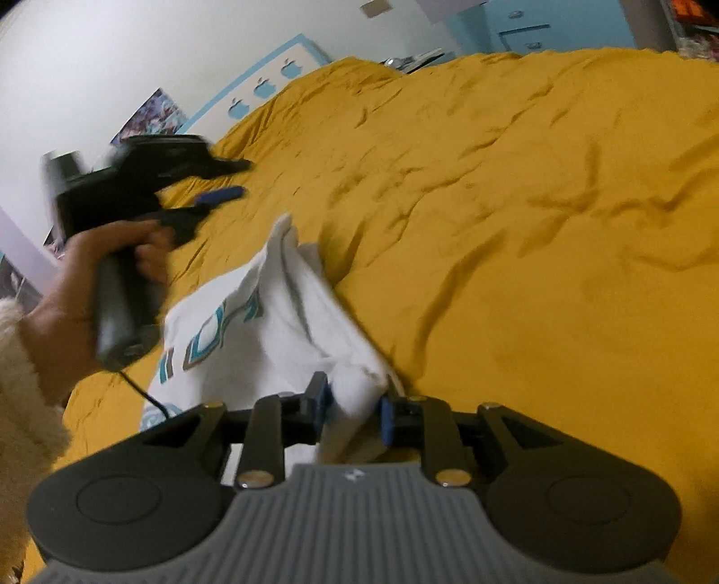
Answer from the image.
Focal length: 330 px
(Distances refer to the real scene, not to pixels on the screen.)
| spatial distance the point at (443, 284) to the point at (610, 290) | 10 centimeters |
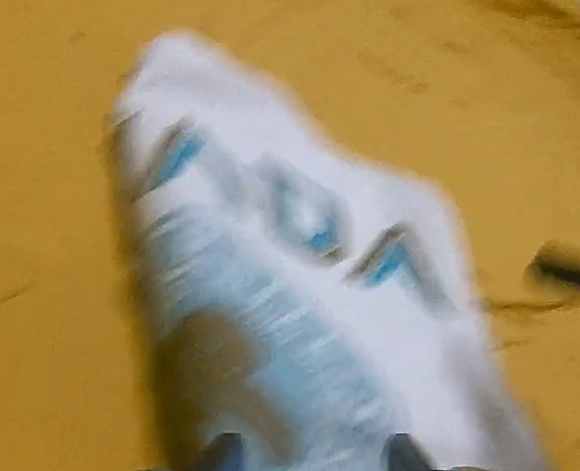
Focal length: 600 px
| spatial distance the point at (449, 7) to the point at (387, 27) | 47 centimeters |
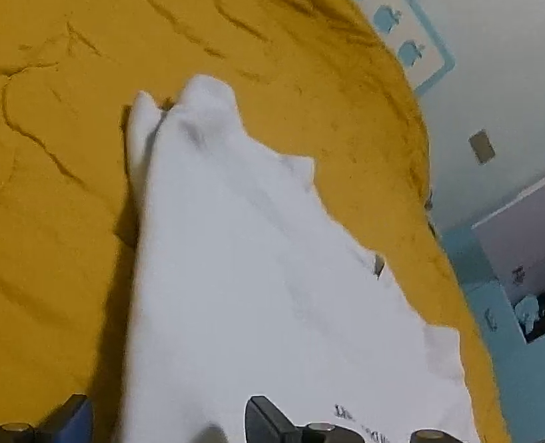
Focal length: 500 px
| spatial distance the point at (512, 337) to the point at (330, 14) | 139 centimeters |
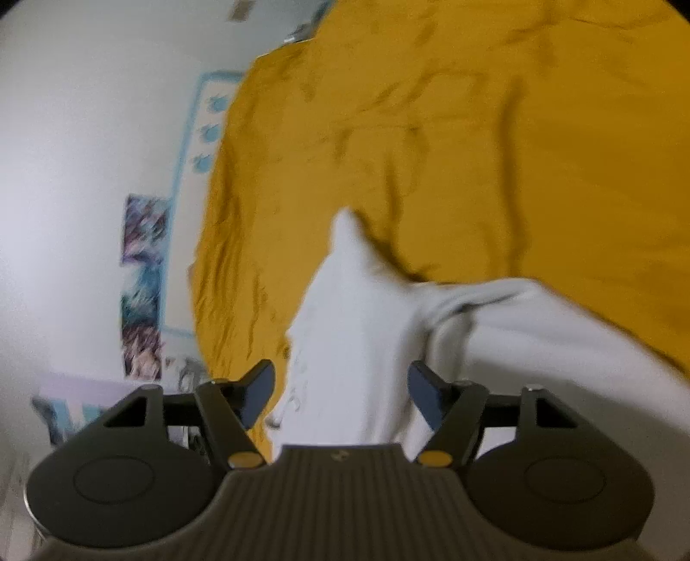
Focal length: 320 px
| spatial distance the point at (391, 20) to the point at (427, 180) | 25 centimeters |
